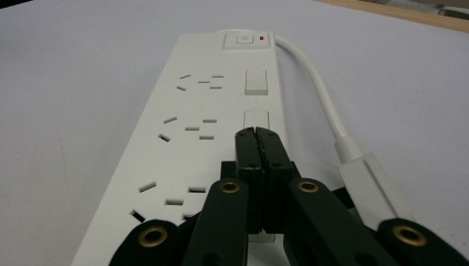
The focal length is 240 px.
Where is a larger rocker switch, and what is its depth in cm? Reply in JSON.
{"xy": [256, 74], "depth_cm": 16.4}
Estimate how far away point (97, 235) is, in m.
0.095
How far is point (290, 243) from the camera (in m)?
0.071
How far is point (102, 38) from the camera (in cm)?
27.8
